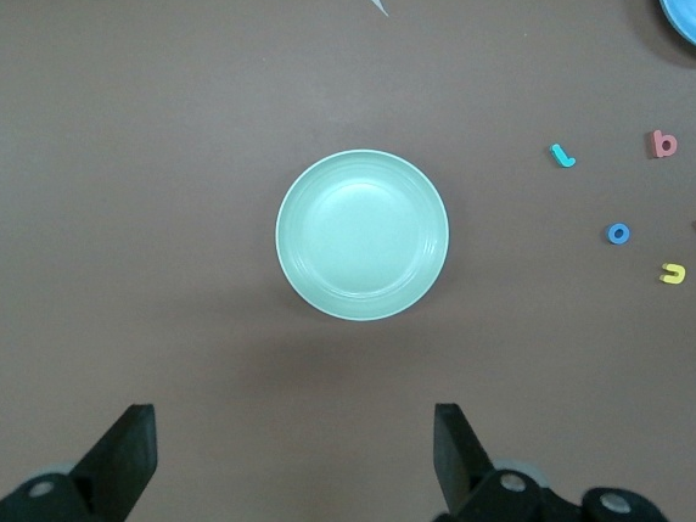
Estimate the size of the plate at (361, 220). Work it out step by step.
Physical span ≈ 19.6 cm
Opposite edges: (276, 235), (448, 235)
Span in the image = 448 - 276 = 172 px
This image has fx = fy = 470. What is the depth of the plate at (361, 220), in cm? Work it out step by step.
Distance = focal length * physical span / span in the image = 470 * 19.6 / 172 = 53.6 cm
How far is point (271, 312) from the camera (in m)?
0.576
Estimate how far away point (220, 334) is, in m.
0.579
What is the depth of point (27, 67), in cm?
54.4
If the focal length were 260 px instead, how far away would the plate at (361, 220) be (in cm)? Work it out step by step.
Distance = focal length * physical span / span in the image = 260 * 19.6 / 172 = 29.6 cm
